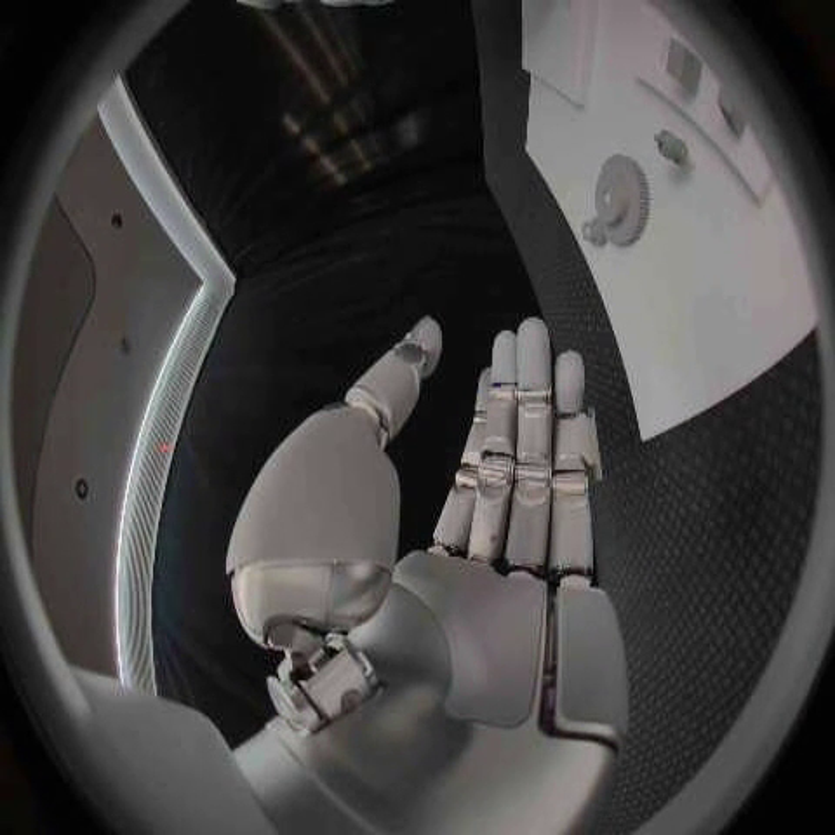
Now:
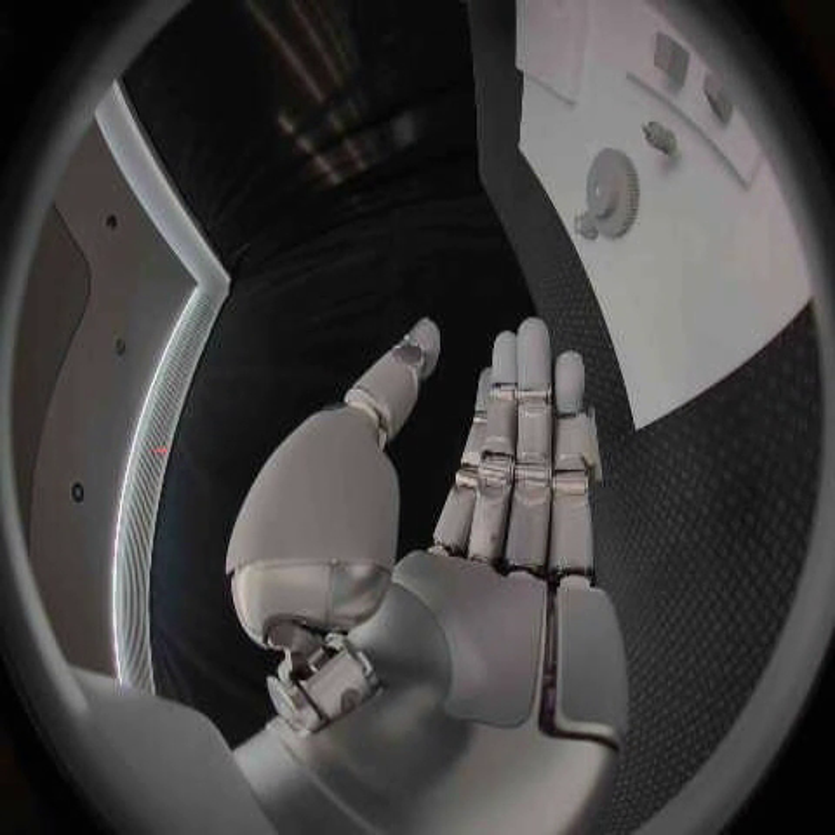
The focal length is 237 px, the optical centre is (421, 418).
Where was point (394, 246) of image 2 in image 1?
[398, 246]
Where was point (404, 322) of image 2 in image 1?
[406, 321]
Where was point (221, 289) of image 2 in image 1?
[227, 289]
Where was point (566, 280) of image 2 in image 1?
[572, 285]
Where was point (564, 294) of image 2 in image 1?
[570, 299]
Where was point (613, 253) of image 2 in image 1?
[622, 260]
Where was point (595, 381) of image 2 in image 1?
[602, 388]
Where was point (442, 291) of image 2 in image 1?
[447, 292]
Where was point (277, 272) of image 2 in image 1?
[281, 271]
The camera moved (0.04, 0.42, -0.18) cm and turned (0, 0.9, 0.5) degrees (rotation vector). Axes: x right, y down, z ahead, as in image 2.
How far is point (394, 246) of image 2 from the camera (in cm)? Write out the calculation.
In image 1: (398, 246)
Lens distortion: too large to triangulate
Estimated depth ≈ 107.3 cm
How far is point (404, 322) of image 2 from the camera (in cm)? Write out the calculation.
In image 1: (406, 321)
Lens distortion: too large to triangulate
Estimated depth ≈ 92.6 cm
